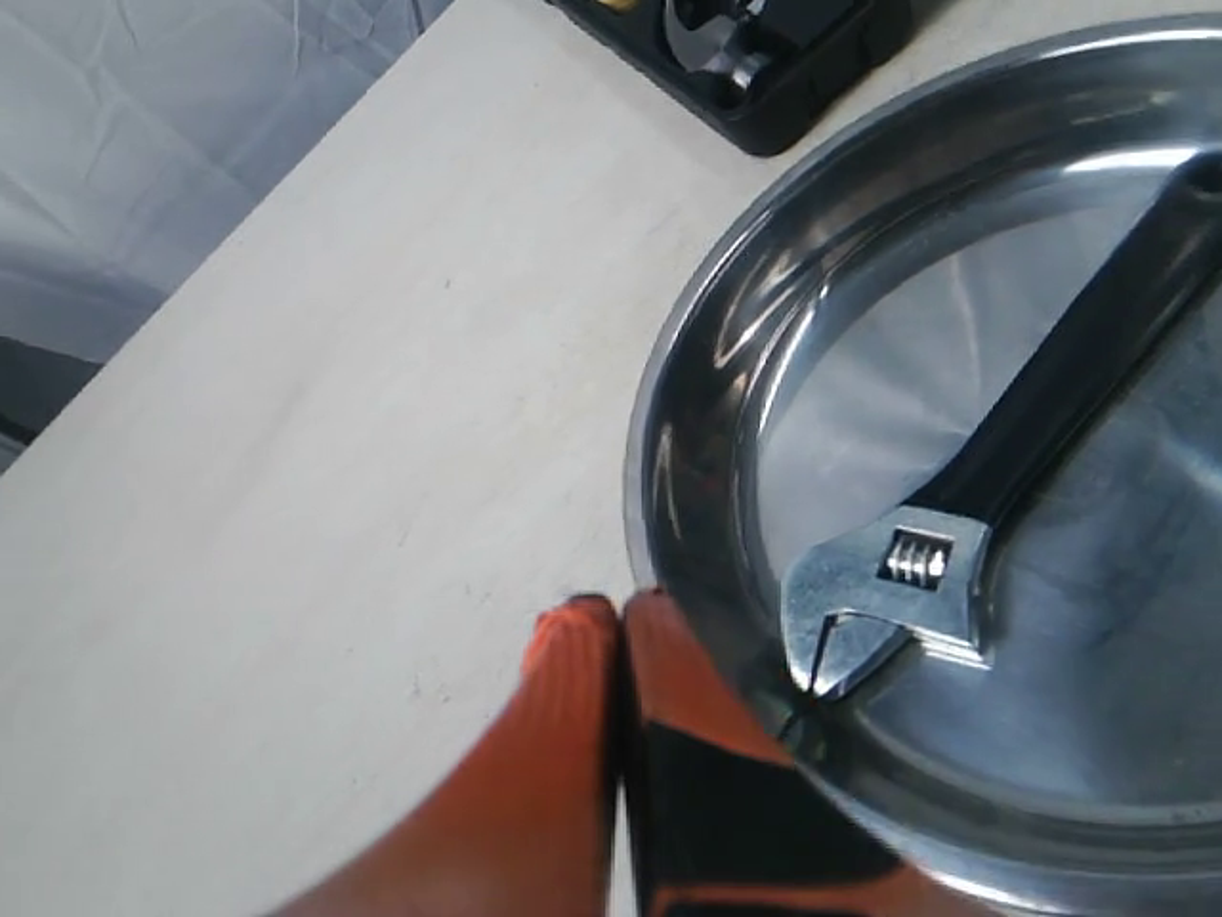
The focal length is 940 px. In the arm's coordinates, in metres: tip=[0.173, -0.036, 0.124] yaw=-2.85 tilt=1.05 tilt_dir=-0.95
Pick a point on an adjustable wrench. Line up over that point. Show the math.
Adjustable wrench: pixel (993, 514)
Going straight down, the gripper lands at: (911, 859)
Offset right in the picture ≈ 0.037 m
Offset up in the picture ≈ 0.078 m
Picture right, in the arm's axes = (cos(yaw), sin(yaw)) = (cos(-2.85), sin(-2.85)) = (-0.958, -0.287)
Picture up, in the arm's axes = (-sin(yaw), cos(yaw)) = (0.287, -0.958)
Move = offset right × picture right + offset up × picture up = 0.037 × (-0.958, -0.287) + 0.078 × (0.287, -0.958) = (-0.013, -0.085) m
Goal = tip + move = (0.173, -0.036) + (-0.013, -0.085) = (0.160, -0.121) m
Distance to move = √((-0.013)² + (-0.085)²) = 0.086 m
Lined up to begin with (within 0.02 m)? 0.086 ≥ 0.02, so no
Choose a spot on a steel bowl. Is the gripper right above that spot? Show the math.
Steel bowl: pixel (669, 421)
Going straight down, the gripper lands at: (911, 859)
Offset right in the picture ≈ -0.042 m
Offset up in the picture ≈ 0.117 m
Picture right, in the arm's axes = (cos(yaw), sin(yaw)) = (cos(-2.85), sin(-2.85)) = (-0.958, -0.287)
Picture up, in the arm's axes = (-sin(yaw), cos(yaw)) = (0.287, -0.958)
Move = offset right × picture right + offset up × picture up = -0.042 × (-0.958, -0.287) + 0.117 × (0.287, -0.958) = (0.074, -0.100) m
Goal = tip + move = (0.173, -0.036) + (0.074, -0.100) = (0.247, -0.136) m
Distance to move = √(0.074² + (-0.100)²) = 0.124 m
Lined up (within 0.02 m)? 0.124 ≥ 0.02, so no
